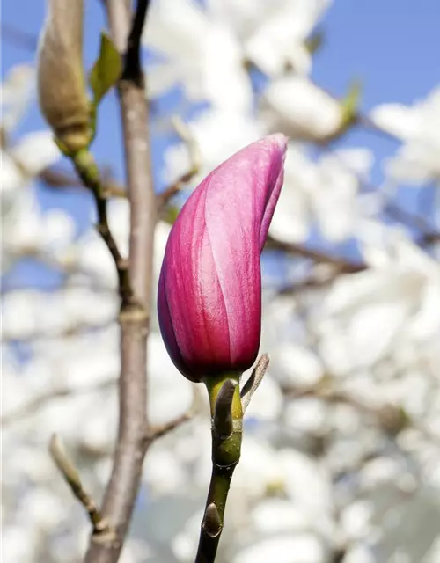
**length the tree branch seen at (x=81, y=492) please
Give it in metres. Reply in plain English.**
The estimated length of the tree branch seen at (x=81, y=492) is 0.039 m.

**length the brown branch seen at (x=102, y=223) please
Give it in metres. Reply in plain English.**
The estimated length of the brown branch seen at (x=102, y=223) is 0.057 m.

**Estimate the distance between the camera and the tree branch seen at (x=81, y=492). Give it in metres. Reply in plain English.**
The tree branch seen at (x=81, y=492) sits 0.413 m from the camera.

